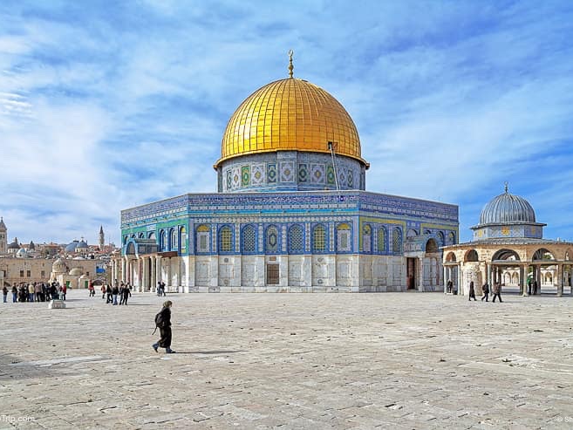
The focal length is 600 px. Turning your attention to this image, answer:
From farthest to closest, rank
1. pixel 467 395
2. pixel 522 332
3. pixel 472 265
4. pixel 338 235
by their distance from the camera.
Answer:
pixel 338 235
pixel 472 265
pixel 522 332
pixel 467 395

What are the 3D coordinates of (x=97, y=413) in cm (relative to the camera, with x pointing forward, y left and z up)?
(647, 204, -215)

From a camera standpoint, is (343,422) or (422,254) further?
(422,254)

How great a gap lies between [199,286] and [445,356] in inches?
1235

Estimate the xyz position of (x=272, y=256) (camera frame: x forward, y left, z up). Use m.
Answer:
(40.48, 0.94, -2.83)

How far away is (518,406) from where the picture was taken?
6.68 m

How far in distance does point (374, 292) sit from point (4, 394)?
110ft

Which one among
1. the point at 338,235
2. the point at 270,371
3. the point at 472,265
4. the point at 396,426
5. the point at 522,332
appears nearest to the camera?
the point at 396,426

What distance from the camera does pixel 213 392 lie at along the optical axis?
7535mm

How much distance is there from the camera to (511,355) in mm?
10375

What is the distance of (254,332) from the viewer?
14.2 m

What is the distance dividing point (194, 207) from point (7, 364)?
3160 cm

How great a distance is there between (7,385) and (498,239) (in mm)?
38551

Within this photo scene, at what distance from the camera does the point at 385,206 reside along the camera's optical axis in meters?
41.9

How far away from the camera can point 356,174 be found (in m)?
47.9

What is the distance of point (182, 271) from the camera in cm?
4140

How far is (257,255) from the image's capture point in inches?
1591

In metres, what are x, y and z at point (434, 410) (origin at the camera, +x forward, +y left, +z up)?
(6.53, -1.62, -2.14)

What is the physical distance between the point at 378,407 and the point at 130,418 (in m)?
2.70

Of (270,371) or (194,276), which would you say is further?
(194,276)

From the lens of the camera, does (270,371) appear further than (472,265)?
No

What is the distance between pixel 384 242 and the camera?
41.7 m

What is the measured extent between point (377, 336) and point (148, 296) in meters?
24.8
